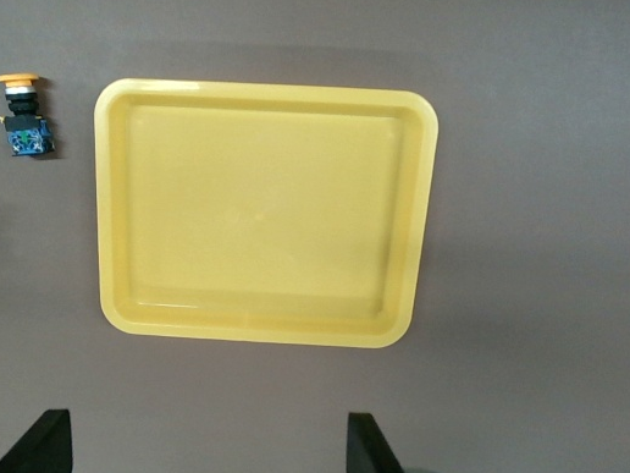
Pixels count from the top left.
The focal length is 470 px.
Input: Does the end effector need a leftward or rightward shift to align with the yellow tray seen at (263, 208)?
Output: Right.
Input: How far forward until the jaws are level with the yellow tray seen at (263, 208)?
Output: 35.4cm.
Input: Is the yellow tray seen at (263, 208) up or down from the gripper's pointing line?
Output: Up.
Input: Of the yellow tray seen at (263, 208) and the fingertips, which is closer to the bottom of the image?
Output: The fingertips.
